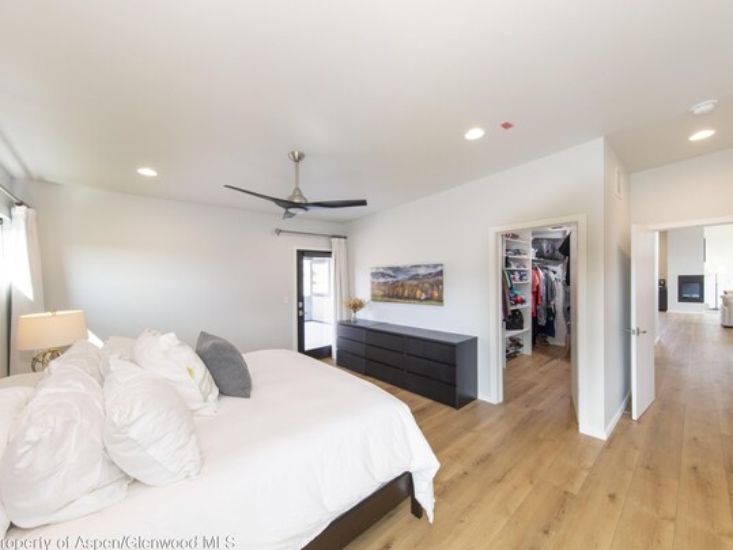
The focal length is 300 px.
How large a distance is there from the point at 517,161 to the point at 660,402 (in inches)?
118

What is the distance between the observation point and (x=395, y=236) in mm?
4586

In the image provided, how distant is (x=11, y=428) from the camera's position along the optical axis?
3.58 ft

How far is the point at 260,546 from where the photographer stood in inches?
46.1

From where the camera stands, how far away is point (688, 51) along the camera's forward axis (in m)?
1.51

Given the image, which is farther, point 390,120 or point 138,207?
point 138,207

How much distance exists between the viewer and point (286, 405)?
1.75m

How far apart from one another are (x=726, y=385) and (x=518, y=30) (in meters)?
4.77

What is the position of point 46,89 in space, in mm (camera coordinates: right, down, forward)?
(-1795, -1043, 1748)

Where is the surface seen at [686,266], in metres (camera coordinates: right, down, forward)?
(9.25, -0.26, 8.65)

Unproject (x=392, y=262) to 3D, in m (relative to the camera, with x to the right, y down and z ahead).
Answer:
(0.40, -0.20, 4.63)

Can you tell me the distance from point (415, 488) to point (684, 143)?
138 inches

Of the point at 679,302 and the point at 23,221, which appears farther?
the point at 679,302

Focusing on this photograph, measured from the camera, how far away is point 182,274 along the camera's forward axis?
4.02m

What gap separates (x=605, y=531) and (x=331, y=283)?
14.4 feet

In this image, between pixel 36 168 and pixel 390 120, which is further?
pixel 36 168

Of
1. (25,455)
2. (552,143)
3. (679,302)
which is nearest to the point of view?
(25,455)

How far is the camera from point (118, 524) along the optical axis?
98cm

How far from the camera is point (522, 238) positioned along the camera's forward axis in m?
5.20

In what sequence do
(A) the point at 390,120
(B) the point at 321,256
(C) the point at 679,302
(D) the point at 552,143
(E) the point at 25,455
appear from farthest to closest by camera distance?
(C) the point at 679,302 → (B) the point at 321,256 → (D) the point at 552,143 → (A) the point at 390,120 → (E) the point at 25,455

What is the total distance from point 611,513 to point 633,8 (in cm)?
259

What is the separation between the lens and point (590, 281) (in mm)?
2621

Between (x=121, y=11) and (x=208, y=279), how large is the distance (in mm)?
3371
